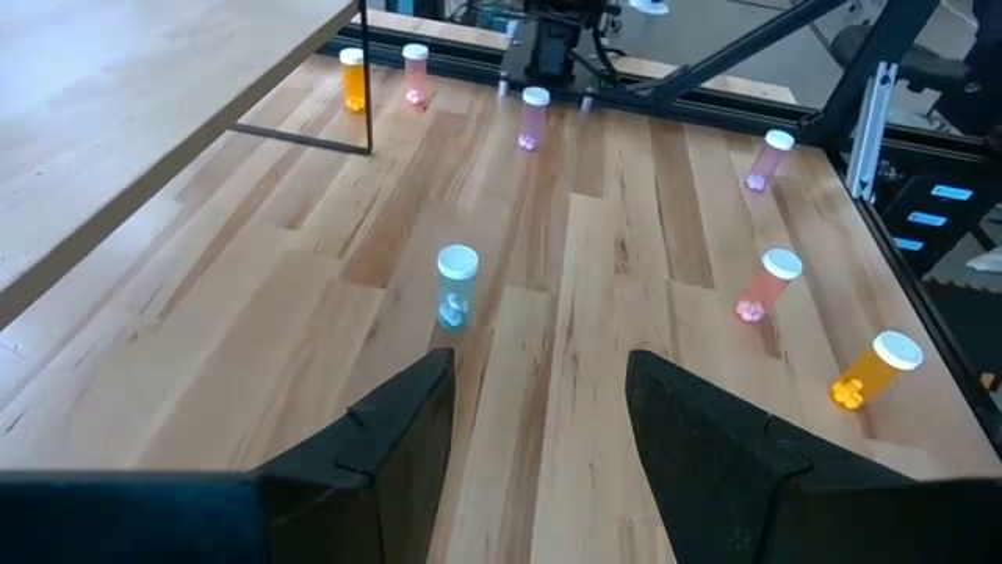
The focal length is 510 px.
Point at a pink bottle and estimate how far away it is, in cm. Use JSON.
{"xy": [780, 268], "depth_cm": 37.0}
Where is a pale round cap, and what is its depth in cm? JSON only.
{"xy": [899, 351], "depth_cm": 32.3}
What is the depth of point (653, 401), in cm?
9.1
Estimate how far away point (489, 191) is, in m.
0.491
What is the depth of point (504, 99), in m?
0.628
